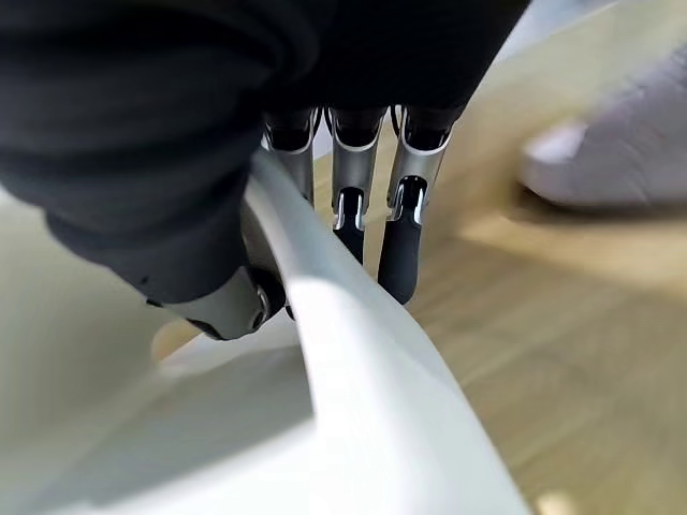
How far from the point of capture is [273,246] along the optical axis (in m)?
0.078

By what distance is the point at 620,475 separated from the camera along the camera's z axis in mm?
132

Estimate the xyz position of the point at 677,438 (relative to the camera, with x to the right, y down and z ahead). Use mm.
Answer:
(141, 66, 134)

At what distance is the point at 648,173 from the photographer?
18.5 cm

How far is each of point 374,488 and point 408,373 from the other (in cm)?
2.3

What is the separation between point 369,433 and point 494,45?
0.078 meters

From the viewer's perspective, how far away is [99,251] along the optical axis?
6.2cm

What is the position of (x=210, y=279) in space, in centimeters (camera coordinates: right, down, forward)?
(-2.6, 0.1, 7.6)

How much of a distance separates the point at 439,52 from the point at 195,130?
47 millimetres

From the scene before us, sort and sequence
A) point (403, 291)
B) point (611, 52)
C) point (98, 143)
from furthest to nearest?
point (611, 52) > point (403, 291) > point (98, 143)

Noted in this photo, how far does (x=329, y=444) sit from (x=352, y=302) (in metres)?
0.029

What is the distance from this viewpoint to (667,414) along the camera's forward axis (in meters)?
0.140

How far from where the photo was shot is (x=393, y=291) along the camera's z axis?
0.132 metres

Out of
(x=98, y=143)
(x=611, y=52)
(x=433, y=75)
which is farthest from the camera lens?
(x=611, y=52)

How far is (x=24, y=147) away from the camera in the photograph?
0.148ft

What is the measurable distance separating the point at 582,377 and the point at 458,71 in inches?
6.29

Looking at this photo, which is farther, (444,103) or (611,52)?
(611,52)

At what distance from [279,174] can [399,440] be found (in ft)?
0.212

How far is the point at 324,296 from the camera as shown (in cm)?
7.2

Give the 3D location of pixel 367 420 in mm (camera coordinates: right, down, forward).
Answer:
(8, 28, 65)

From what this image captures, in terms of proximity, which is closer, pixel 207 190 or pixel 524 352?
pixel 207 190

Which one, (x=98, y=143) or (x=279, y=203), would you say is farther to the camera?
(x=279, y=203)

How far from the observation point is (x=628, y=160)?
7.39 inches
